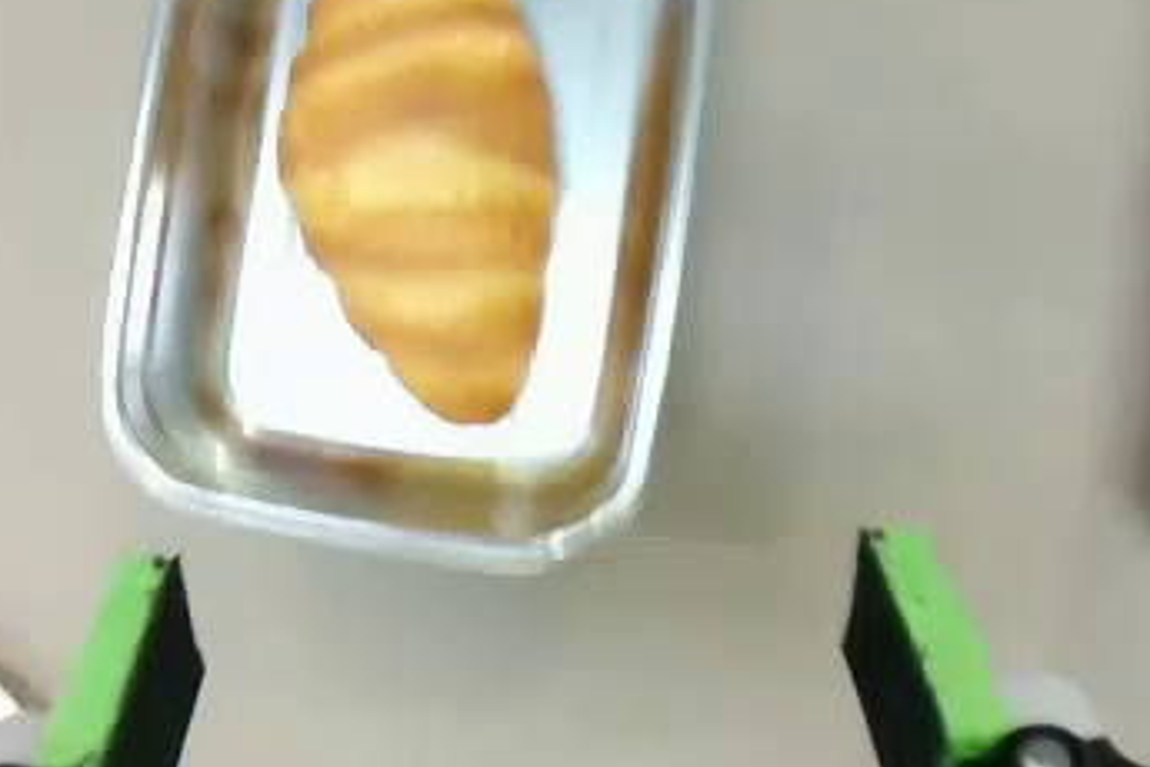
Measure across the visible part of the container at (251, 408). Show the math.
Physical span ≈ 12.9 cm
Edges: (141, 107), (691, 191)
Span in pixels = √((691 - 141)² + (191 - 107)²) = 556 px
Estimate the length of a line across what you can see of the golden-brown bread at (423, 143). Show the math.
Physical span ≈ 6.5 cm
Edges: (281, 143), (551, 143)
Span in pixels = 551 - 281 = 270 px
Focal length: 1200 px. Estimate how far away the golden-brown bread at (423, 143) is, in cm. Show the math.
Distance from the camera = focal length · physical span / span in pixels = 1200 · 6.5 / 270 = 28.9 cm
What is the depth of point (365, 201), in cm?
27.7
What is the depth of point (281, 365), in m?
0.32
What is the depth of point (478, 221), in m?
0.28
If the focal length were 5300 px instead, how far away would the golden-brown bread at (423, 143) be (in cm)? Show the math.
Distance from the camera = focal length · physical span / span in pixels = 5300 · 6.5 / 270 = 127.6 cm
